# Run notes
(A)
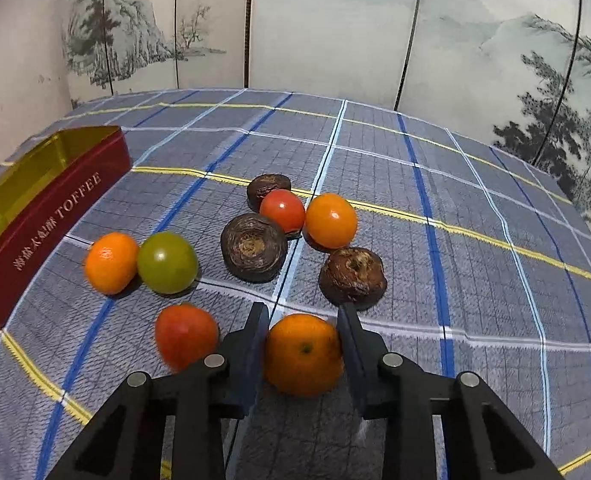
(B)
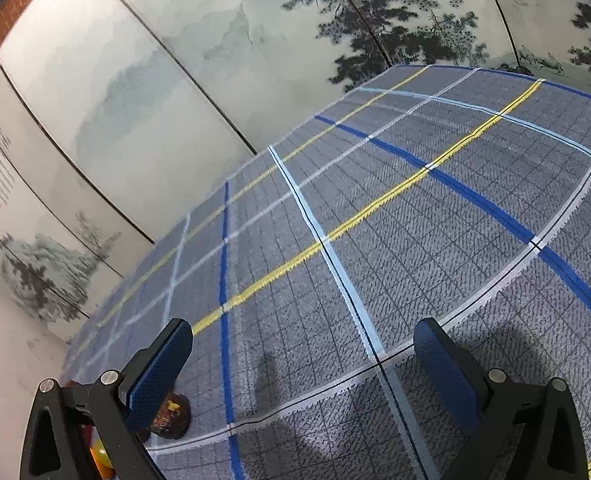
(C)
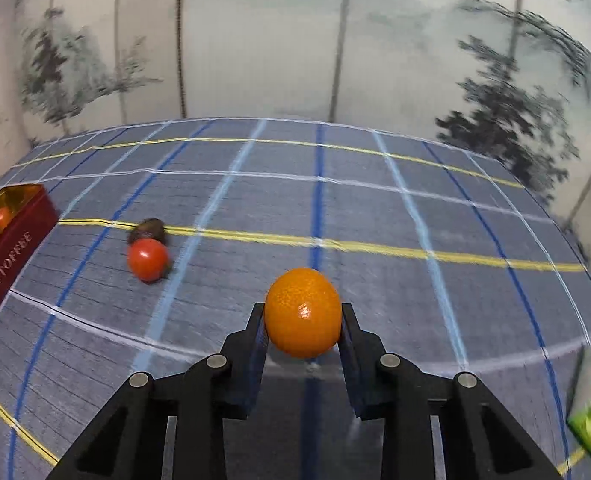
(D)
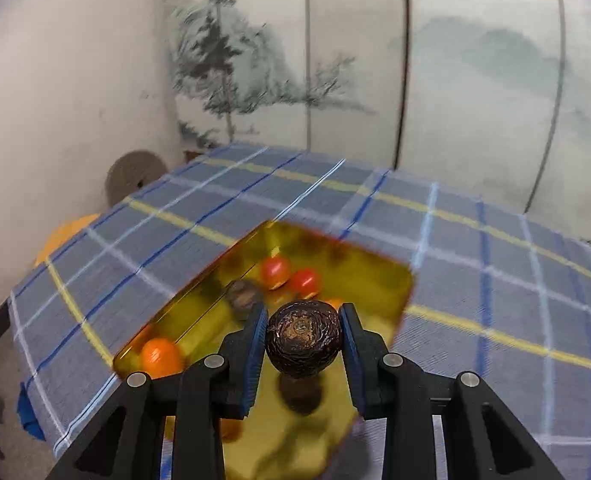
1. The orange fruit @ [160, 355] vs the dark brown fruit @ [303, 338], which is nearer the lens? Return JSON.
{"result": "dark brown fruit"}
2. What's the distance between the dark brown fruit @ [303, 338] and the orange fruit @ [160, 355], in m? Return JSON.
{"result_m": 0.150}
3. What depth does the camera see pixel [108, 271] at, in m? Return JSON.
{"result_m": 0.311}
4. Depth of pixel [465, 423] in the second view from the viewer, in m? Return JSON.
{"result_m": 0.051}
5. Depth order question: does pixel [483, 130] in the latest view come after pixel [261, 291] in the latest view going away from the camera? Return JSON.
{"result": true}
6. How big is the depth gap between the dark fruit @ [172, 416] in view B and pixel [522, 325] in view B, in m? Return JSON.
{"result_m": 0.064}
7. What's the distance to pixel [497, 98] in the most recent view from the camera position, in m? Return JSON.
{"result_m": 0.505}
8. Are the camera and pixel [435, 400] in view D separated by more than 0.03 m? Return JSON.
{"result": true}
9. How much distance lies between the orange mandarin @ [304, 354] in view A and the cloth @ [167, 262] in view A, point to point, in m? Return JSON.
{"result_m": 0.085}
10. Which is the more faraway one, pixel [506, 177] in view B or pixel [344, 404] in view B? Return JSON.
{"result": "pixel [506, 177] in view B"}
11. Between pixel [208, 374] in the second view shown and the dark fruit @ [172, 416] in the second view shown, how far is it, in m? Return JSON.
{"result_m": 0.046}
